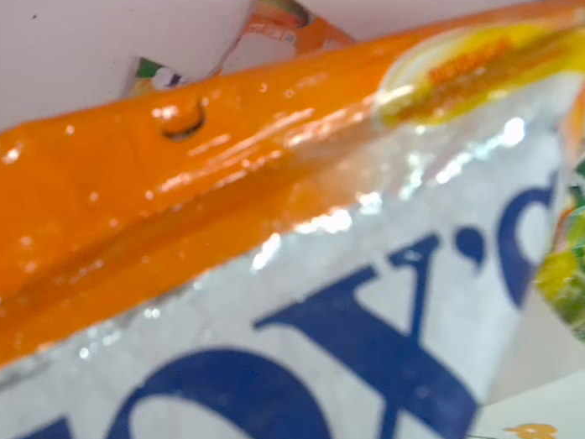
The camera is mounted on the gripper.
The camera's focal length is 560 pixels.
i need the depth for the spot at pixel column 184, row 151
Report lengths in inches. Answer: 2.5in
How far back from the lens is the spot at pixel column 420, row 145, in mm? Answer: 68mm
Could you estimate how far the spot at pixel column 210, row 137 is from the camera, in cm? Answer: 6.4cm
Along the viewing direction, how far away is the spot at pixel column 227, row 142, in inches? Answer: 2.5in
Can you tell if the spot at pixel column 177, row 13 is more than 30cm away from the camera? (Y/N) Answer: Y
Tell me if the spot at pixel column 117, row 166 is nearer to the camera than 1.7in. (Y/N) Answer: N
